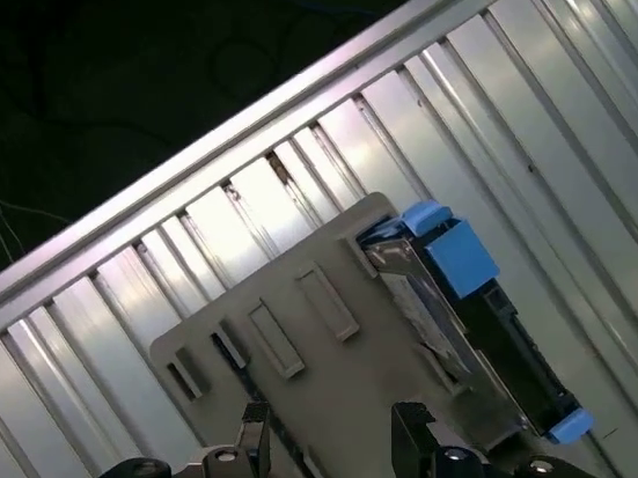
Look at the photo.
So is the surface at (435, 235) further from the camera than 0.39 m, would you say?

nope

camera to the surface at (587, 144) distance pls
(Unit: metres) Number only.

0.353

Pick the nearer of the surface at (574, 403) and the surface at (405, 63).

surface at (574, 403)

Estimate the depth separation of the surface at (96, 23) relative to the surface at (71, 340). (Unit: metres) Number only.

0.805

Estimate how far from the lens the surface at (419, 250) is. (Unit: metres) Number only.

0.188

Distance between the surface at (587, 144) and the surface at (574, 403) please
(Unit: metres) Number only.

0.237

